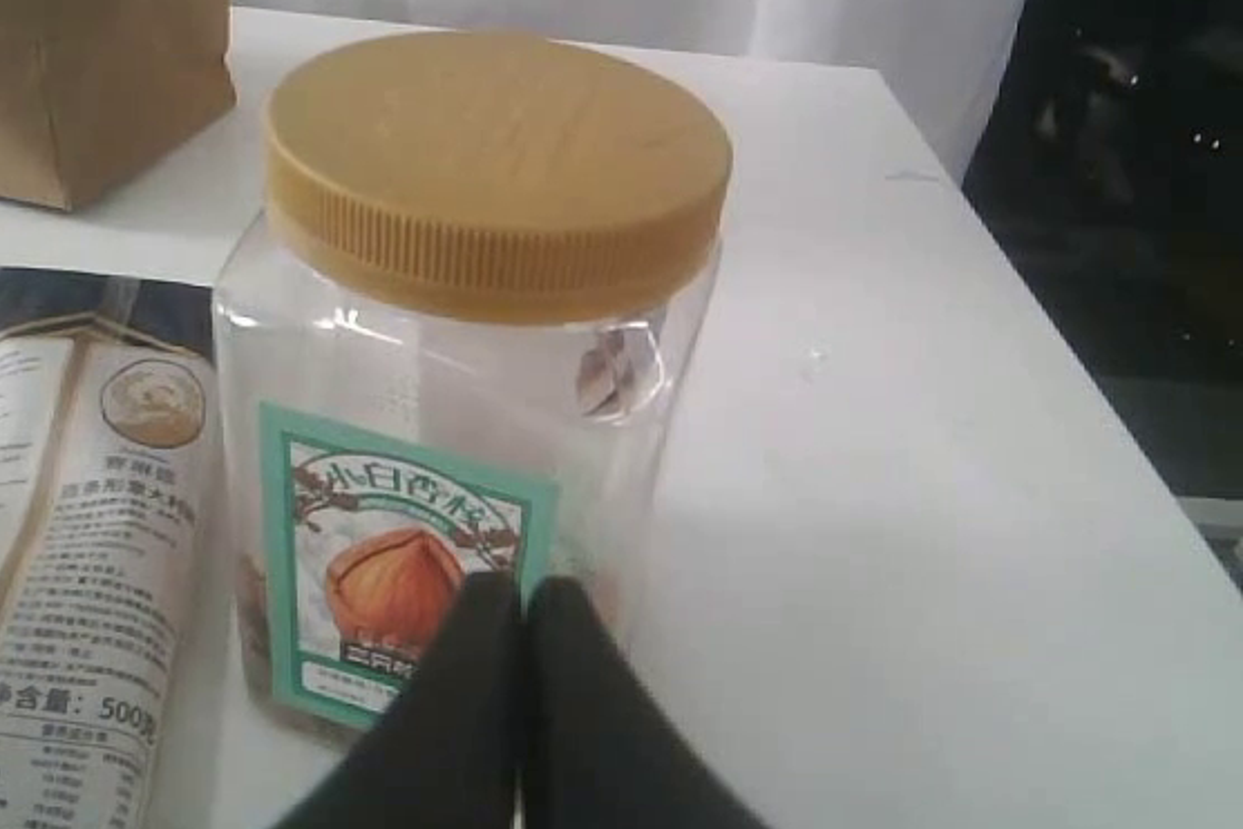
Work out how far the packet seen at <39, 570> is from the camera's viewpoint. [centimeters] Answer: It's about 27.9 cm away.
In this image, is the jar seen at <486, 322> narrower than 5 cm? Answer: nope
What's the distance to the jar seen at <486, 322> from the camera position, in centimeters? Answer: Depth: 18.1 cm.
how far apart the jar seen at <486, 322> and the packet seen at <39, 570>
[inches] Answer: I'd say 6.4 in.
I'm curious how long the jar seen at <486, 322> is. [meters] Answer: Approximately 0.164 m.
